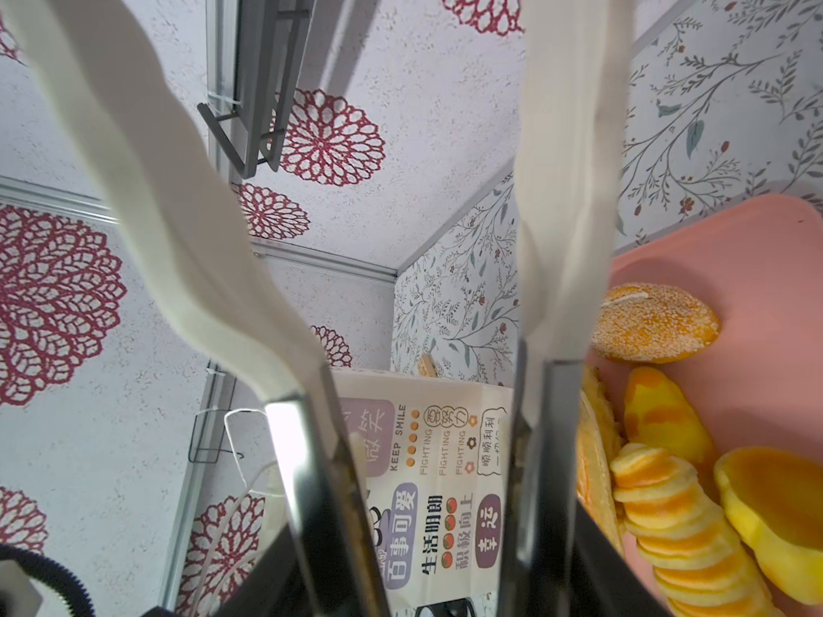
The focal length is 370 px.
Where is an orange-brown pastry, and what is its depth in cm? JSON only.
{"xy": [654, 324], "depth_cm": 28.9}
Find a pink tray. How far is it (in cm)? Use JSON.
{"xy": [787, 387], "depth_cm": 24.8}
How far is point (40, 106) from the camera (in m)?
0.543
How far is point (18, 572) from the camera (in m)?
0.163
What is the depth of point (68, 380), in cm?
66.6
